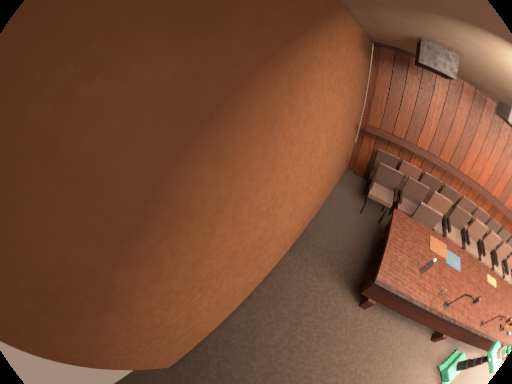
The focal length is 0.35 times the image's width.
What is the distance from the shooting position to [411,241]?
1.670 m

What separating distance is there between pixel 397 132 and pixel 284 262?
3.288 m

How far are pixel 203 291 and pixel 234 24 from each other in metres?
1.503

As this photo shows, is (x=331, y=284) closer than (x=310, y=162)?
No

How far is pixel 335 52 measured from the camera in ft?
3.745

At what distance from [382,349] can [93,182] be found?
3.071m

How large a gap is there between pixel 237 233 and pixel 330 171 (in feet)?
6.688

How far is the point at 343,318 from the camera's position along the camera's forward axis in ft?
5.723

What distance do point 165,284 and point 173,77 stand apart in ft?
3.013

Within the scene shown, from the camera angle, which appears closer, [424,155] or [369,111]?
[424,155]

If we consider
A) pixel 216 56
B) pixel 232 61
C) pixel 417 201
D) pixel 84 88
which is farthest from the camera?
pixel 417 201

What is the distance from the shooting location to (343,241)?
2.639 m

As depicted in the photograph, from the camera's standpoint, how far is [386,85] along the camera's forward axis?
2.376 metres

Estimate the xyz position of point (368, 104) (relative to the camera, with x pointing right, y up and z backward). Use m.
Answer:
(2.308, 1.795, -2.921)

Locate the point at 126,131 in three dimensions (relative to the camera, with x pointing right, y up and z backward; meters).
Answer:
(-0.359, 0.168, -0.394)

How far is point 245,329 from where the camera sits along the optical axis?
1.752 metres

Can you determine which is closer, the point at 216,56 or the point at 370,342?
the point at 216,56

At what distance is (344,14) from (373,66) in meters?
2.137

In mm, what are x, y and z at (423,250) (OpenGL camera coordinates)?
(2157, -753, -1538)

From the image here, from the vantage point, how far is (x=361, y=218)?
9.716 feet

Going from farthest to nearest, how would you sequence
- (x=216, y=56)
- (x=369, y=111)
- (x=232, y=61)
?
(x=369, y=111), (x=232, y=61), (x=216, y=56)

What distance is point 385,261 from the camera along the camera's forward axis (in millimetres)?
1547

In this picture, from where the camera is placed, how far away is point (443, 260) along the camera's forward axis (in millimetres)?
1350
